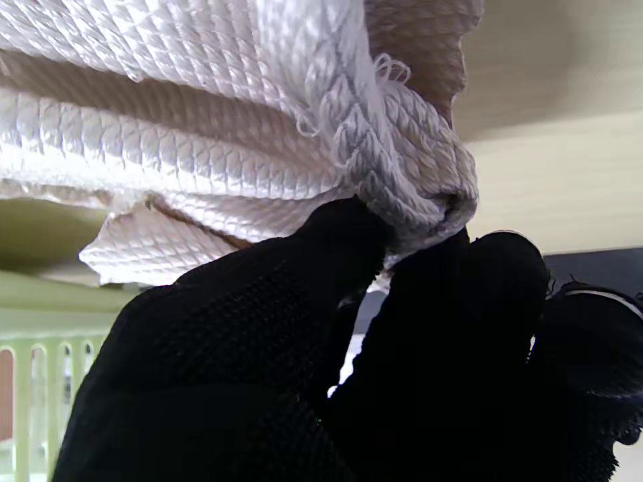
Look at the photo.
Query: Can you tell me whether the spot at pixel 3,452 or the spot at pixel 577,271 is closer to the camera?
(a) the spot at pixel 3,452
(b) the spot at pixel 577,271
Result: (a)
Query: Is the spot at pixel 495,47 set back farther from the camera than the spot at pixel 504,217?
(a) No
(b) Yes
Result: (a)
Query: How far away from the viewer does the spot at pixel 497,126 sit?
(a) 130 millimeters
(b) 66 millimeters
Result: (a)
